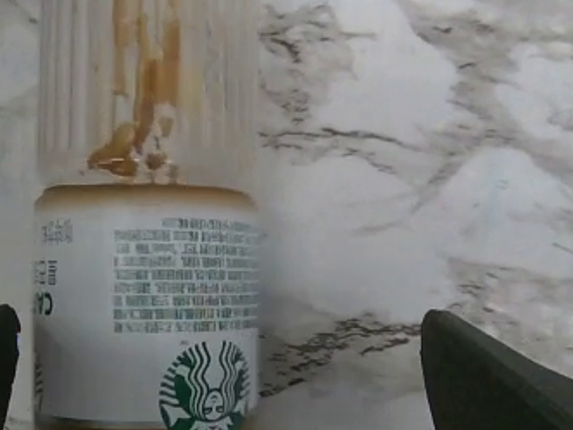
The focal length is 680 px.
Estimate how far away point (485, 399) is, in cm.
11.0
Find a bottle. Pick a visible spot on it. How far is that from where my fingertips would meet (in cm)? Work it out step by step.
Where the fingertips would meet: pixel (218, 325), depth ~ 14.9 cm
Bottle: pixel (145, 313), depth ~ 13.9 cm
Forward = object depth - fingertip depth = 13.9 - 14.9 = -1.0 cm
Right of the fingertips ~ -1.4 cm
Down from the fingertips ~ -0.4 cm
Total distance = sqrt(forward**2 + right**2 + down**2) = sqrt((-1.0)**2 + (-1.4)**2 + (-0.4)**2) = 1.8 cm
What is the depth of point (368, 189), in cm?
18.6
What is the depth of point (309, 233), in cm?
18.6
